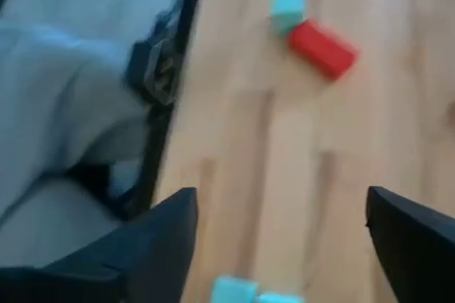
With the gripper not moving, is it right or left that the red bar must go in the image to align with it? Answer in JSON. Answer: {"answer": "left"}
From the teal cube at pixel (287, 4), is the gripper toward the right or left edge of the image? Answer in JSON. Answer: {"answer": "left"}
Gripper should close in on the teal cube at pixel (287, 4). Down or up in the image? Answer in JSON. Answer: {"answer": "up"}
